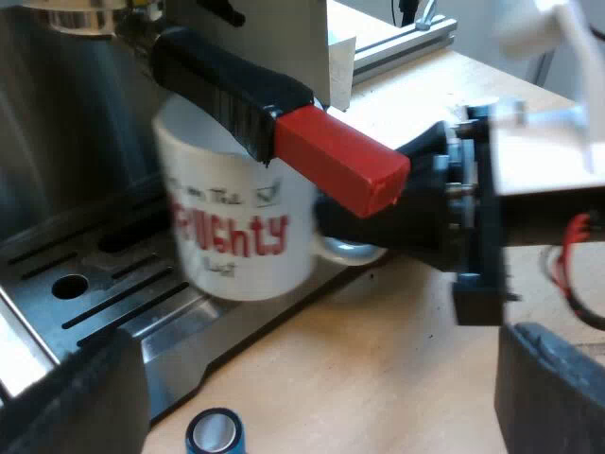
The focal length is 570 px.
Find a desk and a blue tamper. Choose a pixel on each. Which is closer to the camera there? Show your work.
Desk: at (378, 378), depth: about 35.3 cm
Blue tamper: at (216, 433), depth: about 24.5 cm
Compare the depths: 24.5 < 35.3
Answer: blue tamper
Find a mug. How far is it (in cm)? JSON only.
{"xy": [241, 227], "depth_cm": 27.9}
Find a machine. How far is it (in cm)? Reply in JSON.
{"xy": [66, 113], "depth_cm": 32.9}
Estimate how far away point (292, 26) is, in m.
0.428
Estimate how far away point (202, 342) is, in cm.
31.5
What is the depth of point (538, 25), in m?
0.249
